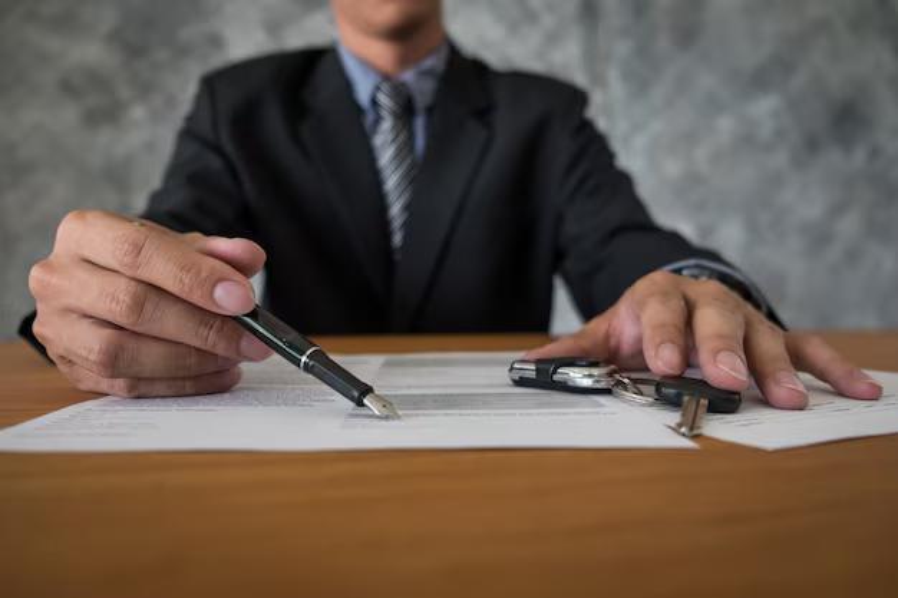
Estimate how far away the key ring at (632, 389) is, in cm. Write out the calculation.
Edges: (612, 390), (657, 400)
Real size ≈ 3.0 cm
Size in pixels = √((657 - 612)² + (400 - 390)²) = 46 px
Focal length ≈ 680 px
Distance from the camera = focal length × real size / size in pixels = 680 × 3.0 / 46 = 44.3 cm
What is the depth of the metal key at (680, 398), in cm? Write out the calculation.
Edges: (618, 373), (731, 413)
Real size ≈ 6.9 cm
Size in pixels = √((731 - 618)² + (413 - 373)²) = 120 px
Distance from the camera = focal length × real size / size in pixels = 680 × 6.9 / 120 = 39.1 cm
